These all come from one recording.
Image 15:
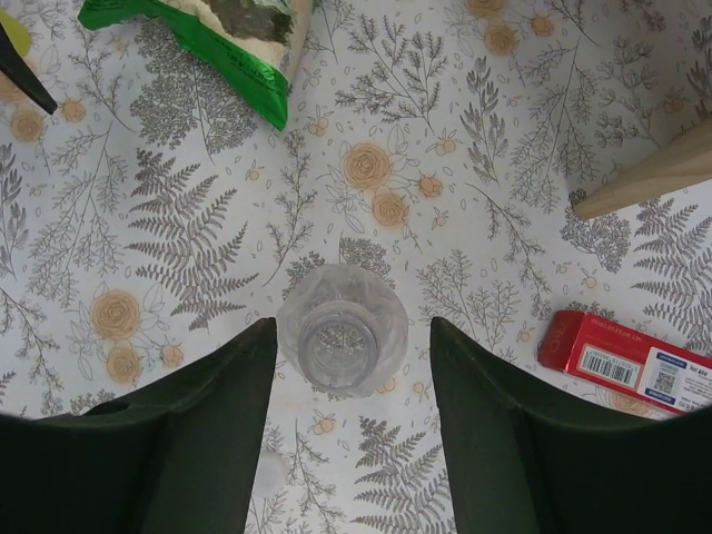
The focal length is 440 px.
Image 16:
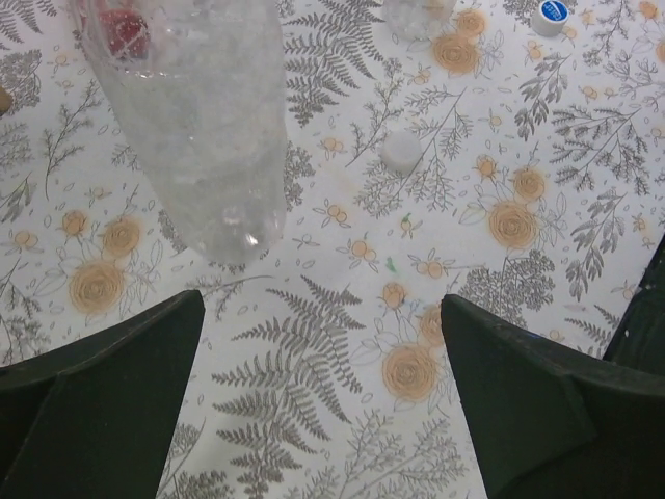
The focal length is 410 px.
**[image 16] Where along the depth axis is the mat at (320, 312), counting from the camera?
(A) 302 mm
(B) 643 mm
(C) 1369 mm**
A

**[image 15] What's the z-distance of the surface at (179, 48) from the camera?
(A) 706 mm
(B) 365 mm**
B

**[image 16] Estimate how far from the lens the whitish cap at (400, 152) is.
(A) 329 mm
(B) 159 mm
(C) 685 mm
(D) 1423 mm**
A

